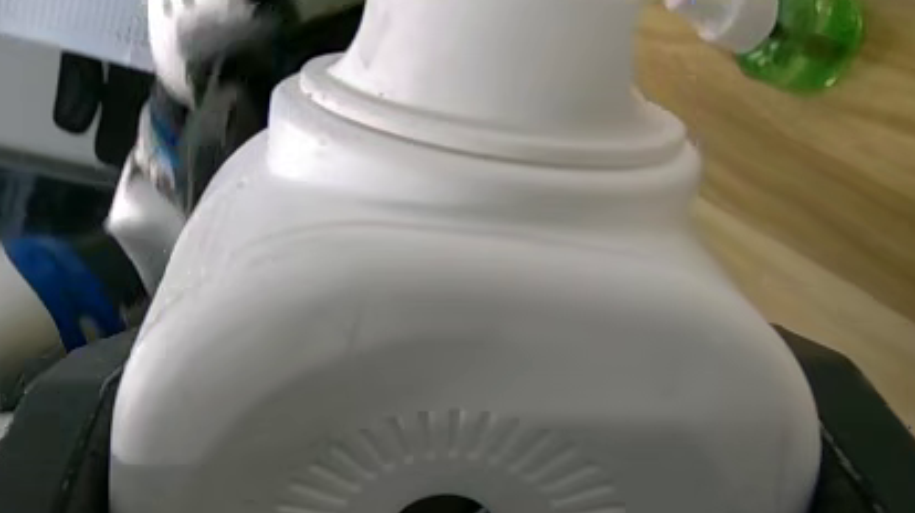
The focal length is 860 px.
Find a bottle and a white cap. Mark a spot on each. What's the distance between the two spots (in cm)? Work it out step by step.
Bottle: pixel (792, 32), depth ≈ 35.0 cm
White cap: pixel (732, 9), depth ≈ 33.7 cm
Offset in the image plane ≈ 3.1 cm
Depth offset = 35.0 - 33.7 = 1.3 cm
Distance = sqrt(offset in the image plane^2 + depth offset^2) = sqrt(3.1^2 + 1.3^2) = 3.4 cm
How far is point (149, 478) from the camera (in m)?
0.067
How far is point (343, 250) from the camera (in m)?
0.062
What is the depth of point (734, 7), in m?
0.336
